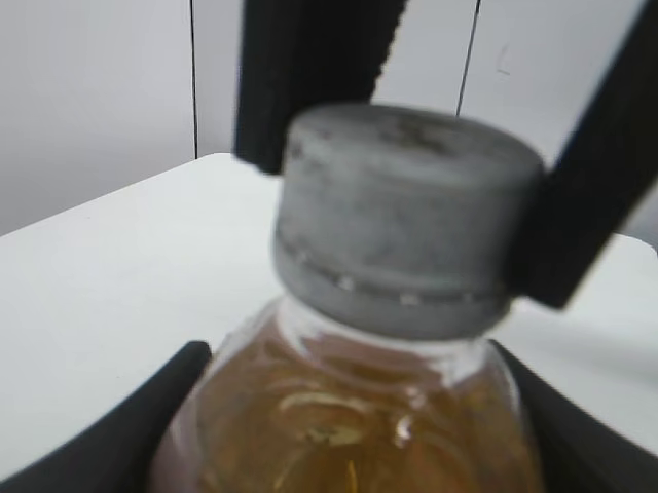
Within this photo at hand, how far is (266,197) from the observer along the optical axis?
56.7cm

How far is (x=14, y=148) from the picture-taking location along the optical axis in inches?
21.28

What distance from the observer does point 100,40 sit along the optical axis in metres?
0.59

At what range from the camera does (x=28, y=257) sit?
403mm

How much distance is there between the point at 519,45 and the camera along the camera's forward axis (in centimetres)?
54.8

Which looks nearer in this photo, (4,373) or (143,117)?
(4,373)

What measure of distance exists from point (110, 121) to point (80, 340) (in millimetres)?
391

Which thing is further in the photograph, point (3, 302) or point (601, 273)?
point (601, 273)

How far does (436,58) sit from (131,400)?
1.861 ft

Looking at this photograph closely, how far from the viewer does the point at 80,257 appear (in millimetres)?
413

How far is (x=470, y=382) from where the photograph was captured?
0.373ft

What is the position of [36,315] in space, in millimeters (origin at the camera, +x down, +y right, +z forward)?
(57, -192, 336)

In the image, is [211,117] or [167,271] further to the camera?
[211,117]

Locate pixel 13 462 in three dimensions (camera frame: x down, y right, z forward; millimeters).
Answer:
(106, -143, 231)

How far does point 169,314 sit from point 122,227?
0.501 feet

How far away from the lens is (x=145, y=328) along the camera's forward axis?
336 millimetres

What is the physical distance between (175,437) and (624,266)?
0.49m
